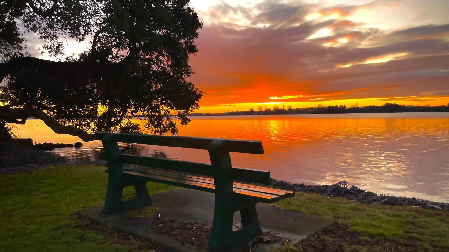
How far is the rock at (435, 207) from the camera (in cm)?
619.9
